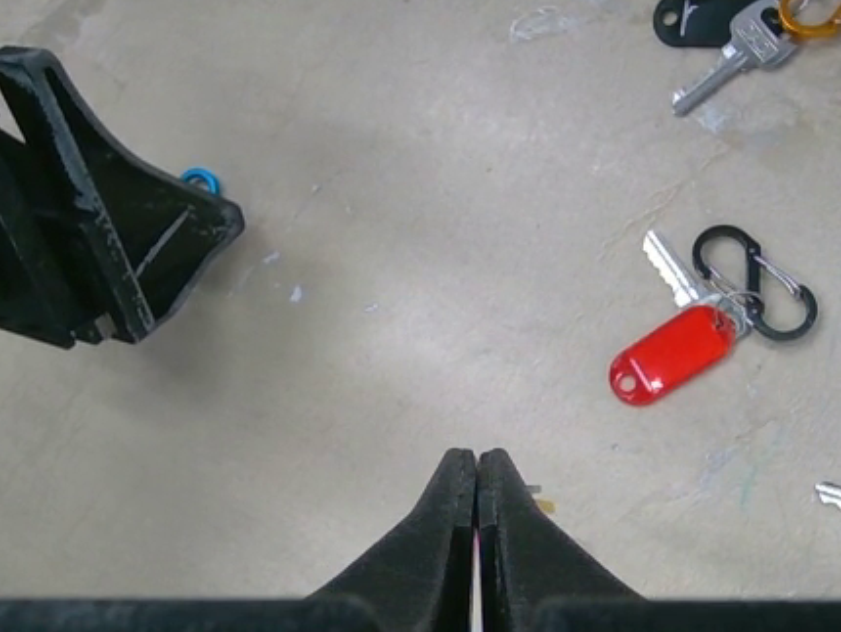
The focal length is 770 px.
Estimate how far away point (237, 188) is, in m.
0.351
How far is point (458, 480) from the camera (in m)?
0.123
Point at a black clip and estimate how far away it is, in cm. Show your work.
Pixel: (753, 306)
Edges: (704, 230), (805, 331)
Size in pixels = sqrt((805 - 704)**2 + (331 - 230)**2) = 143 px
Physical size ~ 5.1 cm
Distance = focal length * physical size / size in pixels = 770 * 5.1 / 143 = 27.5 cm
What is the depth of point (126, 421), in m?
0.357
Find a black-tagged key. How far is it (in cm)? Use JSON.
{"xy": [693, 16], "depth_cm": 29.2}
